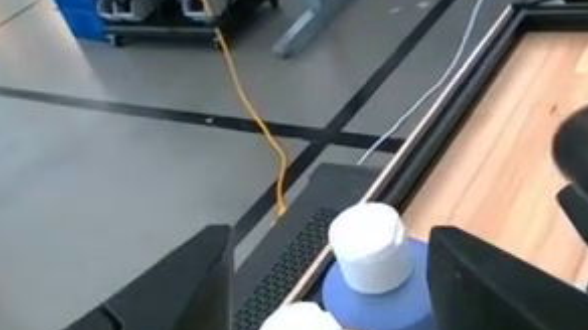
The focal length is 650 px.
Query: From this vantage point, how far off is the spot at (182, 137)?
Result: 2.475 m.
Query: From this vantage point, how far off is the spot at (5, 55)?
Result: 3.975 m.
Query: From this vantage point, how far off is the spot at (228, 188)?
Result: 2.119 m.
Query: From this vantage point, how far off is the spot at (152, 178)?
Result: 2.314 m.
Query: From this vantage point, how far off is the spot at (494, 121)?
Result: 0.546 m.
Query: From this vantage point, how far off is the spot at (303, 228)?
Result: 0.783 m.
